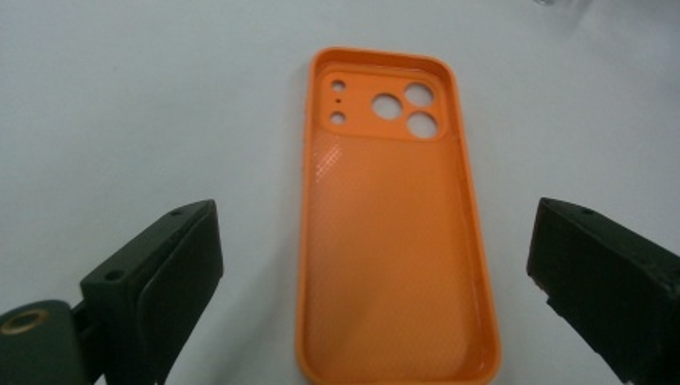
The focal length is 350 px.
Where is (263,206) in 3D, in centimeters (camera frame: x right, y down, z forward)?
(-3.4, 0.6, 15.2)

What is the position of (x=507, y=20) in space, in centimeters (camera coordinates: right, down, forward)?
(11.2, -11.6, 23.2)

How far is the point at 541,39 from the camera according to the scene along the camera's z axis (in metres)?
0.228

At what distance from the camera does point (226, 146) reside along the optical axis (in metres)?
0.161

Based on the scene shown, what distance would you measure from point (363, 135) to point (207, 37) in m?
0.102

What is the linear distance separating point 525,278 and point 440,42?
0.145 meters

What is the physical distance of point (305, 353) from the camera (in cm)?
12.8

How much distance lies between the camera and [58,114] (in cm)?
15.6

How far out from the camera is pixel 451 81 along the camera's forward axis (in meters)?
0.183

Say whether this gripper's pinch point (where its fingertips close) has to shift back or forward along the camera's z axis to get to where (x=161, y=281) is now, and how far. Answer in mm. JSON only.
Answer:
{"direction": "back", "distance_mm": 48}

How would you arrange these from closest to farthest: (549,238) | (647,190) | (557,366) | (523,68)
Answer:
(549,238)
(557,366)
(647,190)
(523,68)

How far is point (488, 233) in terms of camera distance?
161mm

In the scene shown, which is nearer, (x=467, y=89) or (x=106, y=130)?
(x=106, y=130)

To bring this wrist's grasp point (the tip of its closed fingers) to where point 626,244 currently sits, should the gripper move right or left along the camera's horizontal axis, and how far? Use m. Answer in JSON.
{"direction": "right", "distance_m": 0.048}

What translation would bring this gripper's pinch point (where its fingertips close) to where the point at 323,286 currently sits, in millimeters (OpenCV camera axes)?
(-17, 30, 25)

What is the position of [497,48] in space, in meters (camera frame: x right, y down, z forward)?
(0.099, -0.091, 0.218)

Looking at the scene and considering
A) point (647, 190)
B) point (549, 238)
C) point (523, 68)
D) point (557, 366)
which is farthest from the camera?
point (523, 68)

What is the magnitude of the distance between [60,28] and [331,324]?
0.654 feet

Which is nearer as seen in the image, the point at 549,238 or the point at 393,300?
the point at 549,238

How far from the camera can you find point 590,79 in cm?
21.7

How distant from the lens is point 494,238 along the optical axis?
16.1 centimetres

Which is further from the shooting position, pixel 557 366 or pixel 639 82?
pixel 639 82

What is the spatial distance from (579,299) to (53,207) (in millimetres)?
180

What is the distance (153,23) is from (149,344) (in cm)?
18.6

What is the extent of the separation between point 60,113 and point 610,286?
209mm

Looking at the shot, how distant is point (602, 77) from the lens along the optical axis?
0.219 metres

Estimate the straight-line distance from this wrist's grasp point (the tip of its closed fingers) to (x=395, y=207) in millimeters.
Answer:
46
